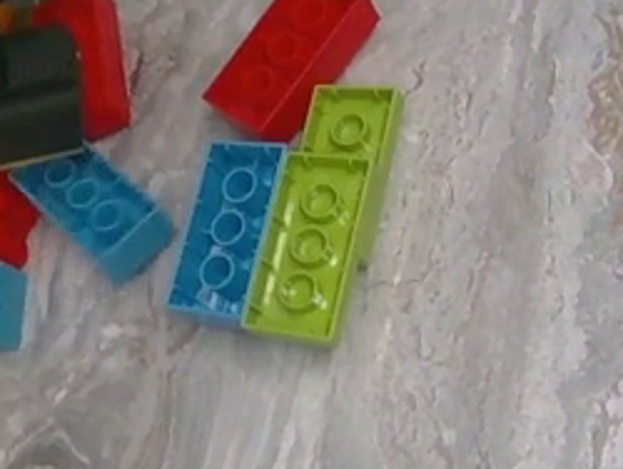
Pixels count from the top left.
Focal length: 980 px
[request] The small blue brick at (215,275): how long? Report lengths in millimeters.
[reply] Approximately 67 millimetres.
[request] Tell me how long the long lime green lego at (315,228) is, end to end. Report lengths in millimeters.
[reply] 65 millimetres, roughly.
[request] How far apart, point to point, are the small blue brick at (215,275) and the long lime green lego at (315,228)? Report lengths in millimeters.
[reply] About 40 millimetres, straight-line.
